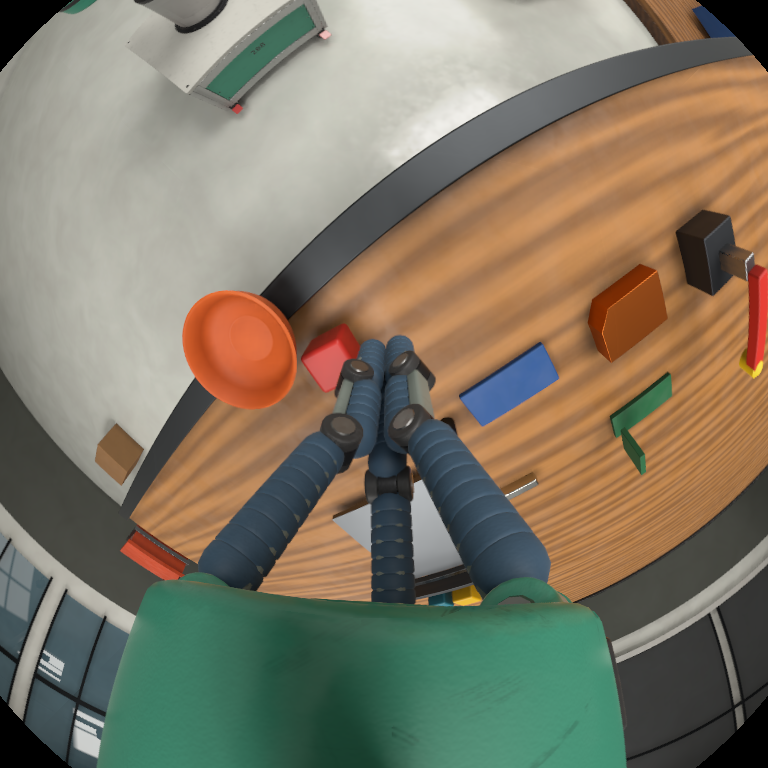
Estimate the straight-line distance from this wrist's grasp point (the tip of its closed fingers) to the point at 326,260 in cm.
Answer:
11.2

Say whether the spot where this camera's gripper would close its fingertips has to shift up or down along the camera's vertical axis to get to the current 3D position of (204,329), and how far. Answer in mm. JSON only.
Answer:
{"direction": "up", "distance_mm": 38}

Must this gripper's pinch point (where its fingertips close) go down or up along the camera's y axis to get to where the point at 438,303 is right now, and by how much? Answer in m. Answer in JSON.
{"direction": "up", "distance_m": 0.058}

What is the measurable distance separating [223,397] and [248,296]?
0.344 feet

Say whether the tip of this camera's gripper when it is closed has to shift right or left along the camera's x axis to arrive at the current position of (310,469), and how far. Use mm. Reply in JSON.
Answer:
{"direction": "left", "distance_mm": 23}

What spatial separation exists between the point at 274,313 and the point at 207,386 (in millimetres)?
106

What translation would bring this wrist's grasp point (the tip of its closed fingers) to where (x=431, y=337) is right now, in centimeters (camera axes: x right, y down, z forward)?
(4.1, -3.1, 9.9)

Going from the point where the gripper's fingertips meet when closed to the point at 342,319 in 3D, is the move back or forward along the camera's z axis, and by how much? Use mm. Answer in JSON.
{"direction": "forward", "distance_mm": 93}

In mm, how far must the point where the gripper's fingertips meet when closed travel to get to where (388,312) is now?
102

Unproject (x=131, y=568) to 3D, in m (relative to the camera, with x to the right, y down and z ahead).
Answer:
(-2.832, 2.069, 2.019)

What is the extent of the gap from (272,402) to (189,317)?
103mm

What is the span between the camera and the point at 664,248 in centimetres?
19.1

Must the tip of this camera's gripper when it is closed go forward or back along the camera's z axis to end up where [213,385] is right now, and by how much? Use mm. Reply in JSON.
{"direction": "forward", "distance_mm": 80}

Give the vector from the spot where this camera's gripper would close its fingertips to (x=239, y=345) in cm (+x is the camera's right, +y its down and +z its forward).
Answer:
(-13.7, -2.4, 8.8)

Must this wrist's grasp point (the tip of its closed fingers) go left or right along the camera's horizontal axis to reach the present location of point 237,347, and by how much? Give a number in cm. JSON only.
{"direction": "left", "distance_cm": 14.0}

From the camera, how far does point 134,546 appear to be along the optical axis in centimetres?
130.2

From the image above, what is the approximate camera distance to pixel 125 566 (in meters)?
1.971

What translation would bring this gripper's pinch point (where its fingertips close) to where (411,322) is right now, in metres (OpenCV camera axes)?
(0.022, -0.043, 0.092)

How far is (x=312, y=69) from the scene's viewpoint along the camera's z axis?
1.997 ft

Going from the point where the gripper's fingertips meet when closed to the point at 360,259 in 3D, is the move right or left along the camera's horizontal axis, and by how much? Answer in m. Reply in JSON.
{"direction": "left", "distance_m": 0.021}
